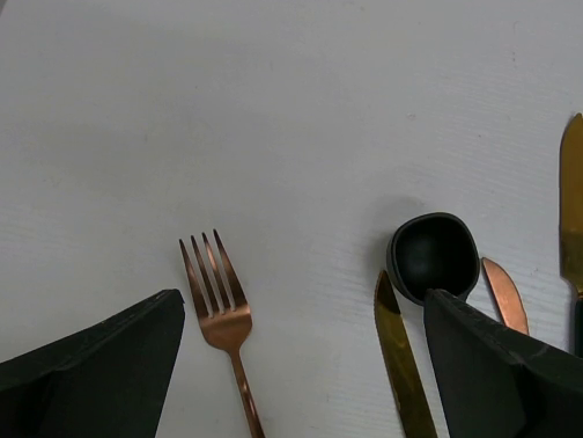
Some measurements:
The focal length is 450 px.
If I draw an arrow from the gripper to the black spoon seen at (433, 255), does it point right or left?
Right.
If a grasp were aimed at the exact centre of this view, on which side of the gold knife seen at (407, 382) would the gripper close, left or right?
Left.
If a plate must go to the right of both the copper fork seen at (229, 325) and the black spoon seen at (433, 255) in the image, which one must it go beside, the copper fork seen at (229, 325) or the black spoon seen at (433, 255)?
The black spoon.
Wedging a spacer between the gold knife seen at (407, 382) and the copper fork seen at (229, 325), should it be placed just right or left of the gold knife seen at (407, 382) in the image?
Left.
